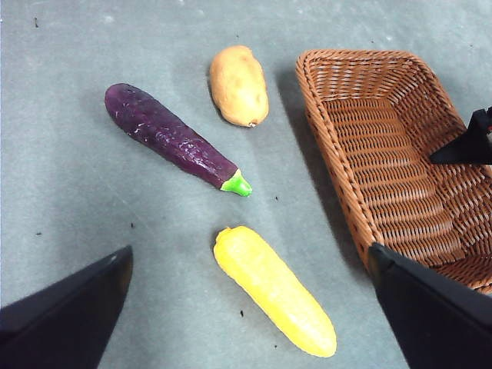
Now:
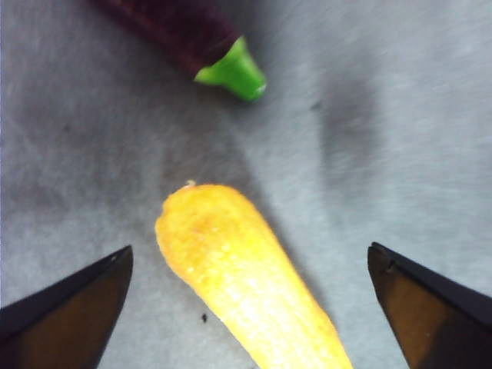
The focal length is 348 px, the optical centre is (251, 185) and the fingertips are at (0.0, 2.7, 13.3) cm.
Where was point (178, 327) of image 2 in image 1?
[229, 320]
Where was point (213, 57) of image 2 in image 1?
[229, 176]
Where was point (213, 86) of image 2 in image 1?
[229, 191]
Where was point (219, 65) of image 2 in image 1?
[231, 181]
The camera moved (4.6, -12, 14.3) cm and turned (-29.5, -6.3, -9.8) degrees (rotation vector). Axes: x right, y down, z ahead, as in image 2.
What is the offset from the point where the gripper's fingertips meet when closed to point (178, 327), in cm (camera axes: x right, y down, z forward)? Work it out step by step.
Same point in image 1: (229, 320)
Lens distortion: small
Without the rotation = (229, 320) rotated by (29.5, 6.3, 9.8) degrees = (262, 133)
Disparity in y = 133 - 327 = -194 px
Pixels from centre = 133 - 185 = -52 px
Depth = (focal length × move down - pixels from centre × move ahead) / disparity = (348 × (-12) - (-52) × 14.3) / (-194) = (-4176 - (-743.6)) / (-194) = -3432.4 / (-194) = 17.7 cm
Right of the camera = (x - centre x) × depth / focal length = (178 - 251) × 17.7 / 348 = -3.7 cm
Down from the camera = (y - centre y) × depth / focal length = (327 - 185) × 17.7 / 348 = 7.2 cm
From the fingertips = (right, down, depth) - fingertips = (-3.7, 7.2, 17.7) - (0.0, 2.7, 13.3) = (-3.7, 4.5, 4.4) cm
Between the fingers? no
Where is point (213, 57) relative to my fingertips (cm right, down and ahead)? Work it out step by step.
Same point in image 1: (229, 176)
Lens distortion: small
Without the rotation = (229, 176) rotated by (29.5, 6.3, 9.8) degrees = (287, -24)
Disparity in y = -24 - 57 = -81 px
Pixels from centre = -24 - 185 = -209 px
Depth = (focal length × move down - pixels from centre × move ahead) / disparity = (348 × (-12) - (-209) × 14.3) / (-81) = (-4176 - (-2988.7)) / (-81) = -1187.3 / (-81) = 14.7 cm
Right of the camera = (x - centre x) × depth / focal length = (213 - 251) × 14.7 / 348 = -1.6 cm
Down from the camera = (y - centre y) × depth / focal length = (57 - 185) × 14.7 / 348 = -5.4 cm
From the fingertips = (right, down, depth) - fingertips = (-1.6, -5.4, 14.7) - (0.0, 2.7, 13.3) = (-1.6, -8.1, 1.4) cm
Between the fingers? no
